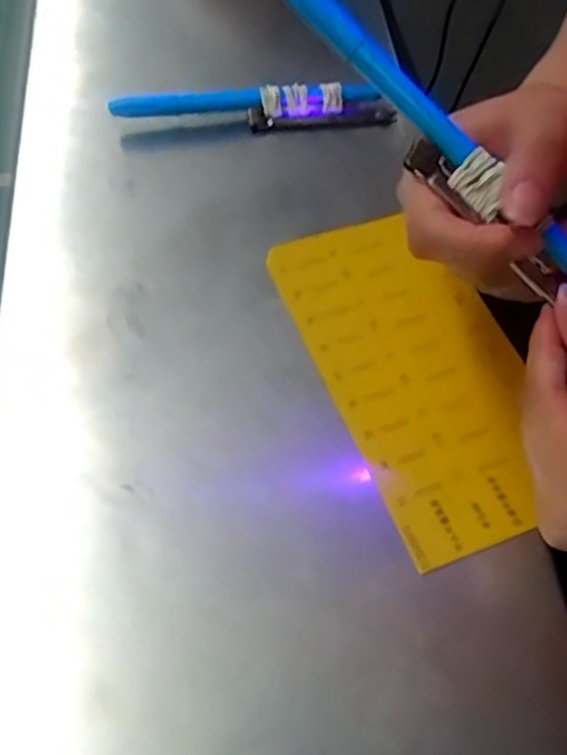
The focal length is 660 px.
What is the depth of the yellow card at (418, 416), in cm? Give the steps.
Opposite edges: (349, 226), (507, 540)
Real size ≈ 17.3 cm
Size in pixels = √((507 − 349)² + (540 − 226)²) = 352 px
Distance from the camera = focal length × real size ÷ size in pixels = 660 × 17.3 ÷ 352 = 32.4 cm
